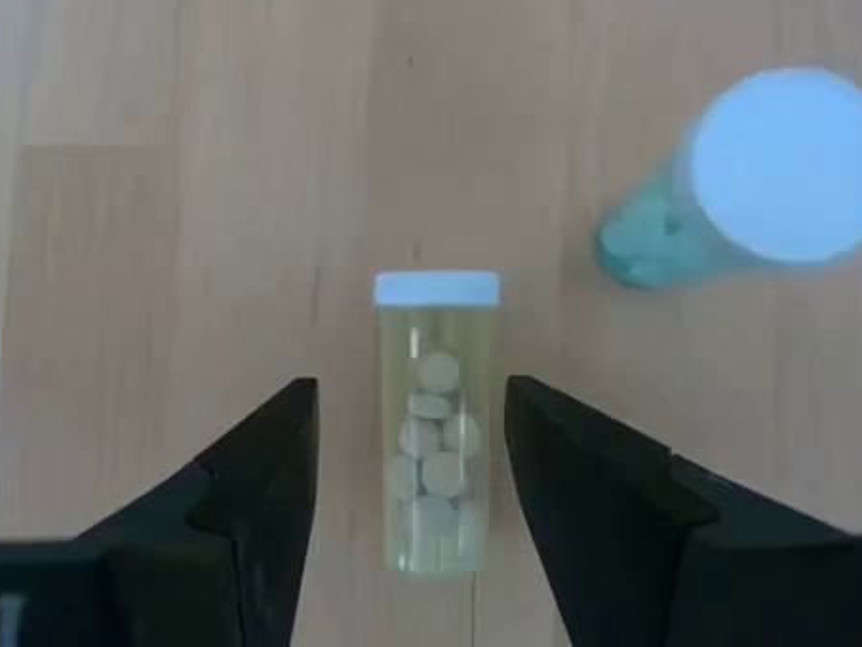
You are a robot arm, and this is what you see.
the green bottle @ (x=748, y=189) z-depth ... 8.1 cm
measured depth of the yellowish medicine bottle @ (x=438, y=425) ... 14.2 cm
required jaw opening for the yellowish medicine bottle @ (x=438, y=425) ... 2.4 cm
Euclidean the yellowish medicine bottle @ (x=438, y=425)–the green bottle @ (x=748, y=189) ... 8.2 cm
